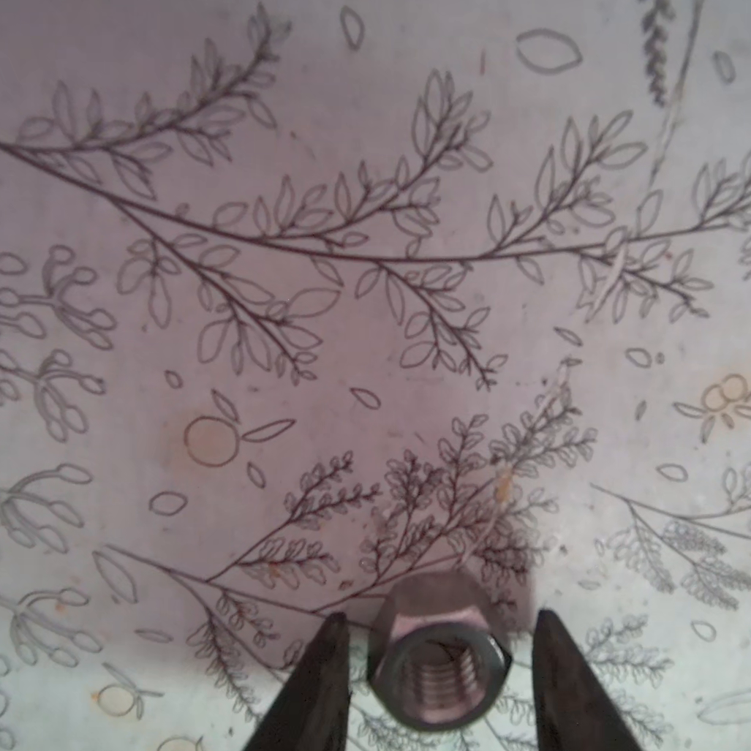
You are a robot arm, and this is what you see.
You're looking through the wrist camera. How would you move to aim straight at the silver hex nut located at x=440, y=661? -> 0 mm right, 6 mm down.
What is the distance between the camera and the silver hex nut located at x=440, y=661? -> About 97 mm.
